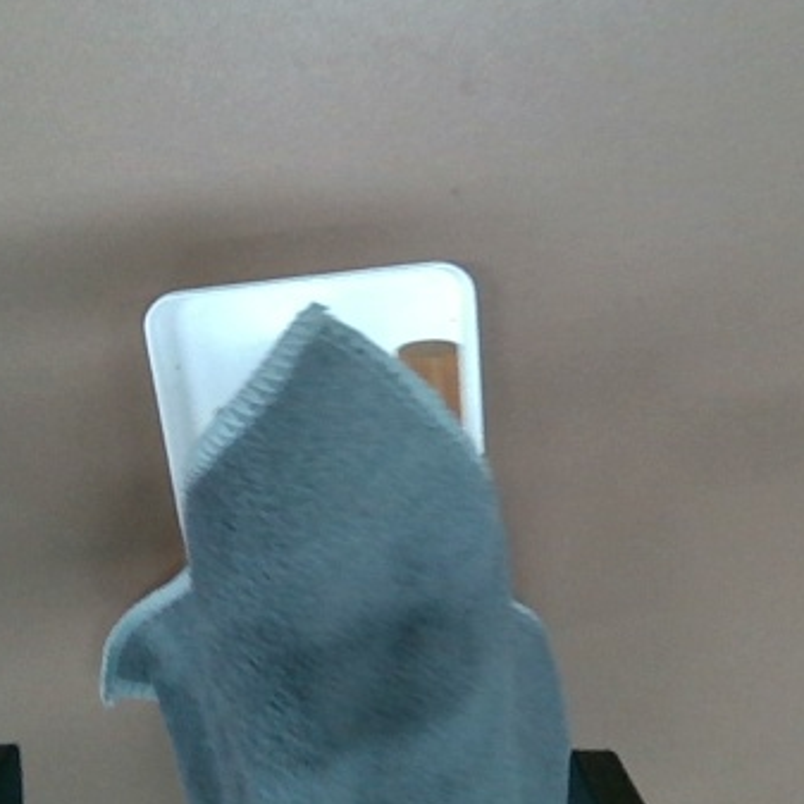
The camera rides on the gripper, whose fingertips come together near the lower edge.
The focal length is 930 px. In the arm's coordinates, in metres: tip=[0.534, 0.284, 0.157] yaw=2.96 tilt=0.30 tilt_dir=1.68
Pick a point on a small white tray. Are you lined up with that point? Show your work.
Small white tray: at (211, 337)
Going straight down, the gripper lands at: (295, 667)
Offset right in the picture ≈ -0.022 m
Offset up in the picture ≈ 0.036 m
Picture right, in the arm's axes = (cos(yaw), sin(yaw)) = (cos(2.96), sin(2.96)) = (-0.984, 0.181)
Picture up, in the arm's axes = (-sin(yaw), cos(yaw)) = (-0.181, -0.984)
Move = offset right × picture right + offset up × picture up = -0.022 × (-0.984, 0.181) + 0.036 × (-0.181, -0.984) = (0.015, -0.039) m
Target = tip + move = (0.534, 0.284) + (0.015, -0.039) = (0.549, 0.245) m
Length of the move = √(0.015² + (-0.039)²) = 0.042 m
Lined up (within 0.02 m)? 0.042 ≥ 0.02, so no
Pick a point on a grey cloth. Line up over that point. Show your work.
Grey cloth: at (347, 671)
Going straight down, the gripper lands at: (295, 667)
Offset right in the picture ≈ 0.011 m
Offset up in the picture ≈ -0.004 m
Picture right, in the arm's axes = (cos(yaw), sin(yaw)) = (cos(2.96), sin(2.96)) = (-0.984, 0.181)
Picture up, in the arm's axes = (-sin(yaw), cos(yaw)) = (-0.181, -0.984)
Move = offset right × picture right + offset up × picture up = 0.011 × (-0.984, 0.181) + (-0.004) × (-0.181, -0.984) = (-0.010, 0.006) m
Target = tip + move = (0.534, 0.284) + (-0.010, 0.006) = (0.524, 0.290) m
Length of the move = √((-0.010)² + 0.006²) = 0.012 m
Lined up before the move (within 0.02 m)? 0.012 < 0.02, so yes
